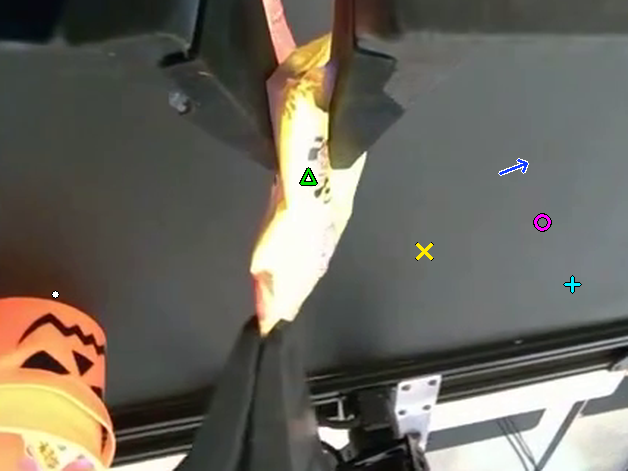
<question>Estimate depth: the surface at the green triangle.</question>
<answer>roughly 9.5 cm</answer>
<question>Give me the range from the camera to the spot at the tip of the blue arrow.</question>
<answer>roughly 36.9 cm</answer>
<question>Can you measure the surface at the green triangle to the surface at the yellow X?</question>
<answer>roughly 34.0 cm</answer>
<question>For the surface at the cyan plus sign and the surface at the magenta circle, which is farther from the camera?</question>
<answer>the surface at the cyan plus sign</answer>
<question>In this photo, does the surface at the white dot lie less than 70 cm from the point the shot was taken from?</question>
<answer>yes</answer>
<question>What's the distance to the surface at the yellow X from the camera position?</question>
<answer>roughly 41.8 cm</answer>
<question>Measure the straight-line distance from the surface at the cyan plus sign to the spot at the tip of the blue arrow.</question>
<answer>roughly 19.1 cm</answer>
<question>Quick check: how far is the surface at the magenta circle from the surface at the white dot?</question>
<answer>roughly 41.5 cm</answer>
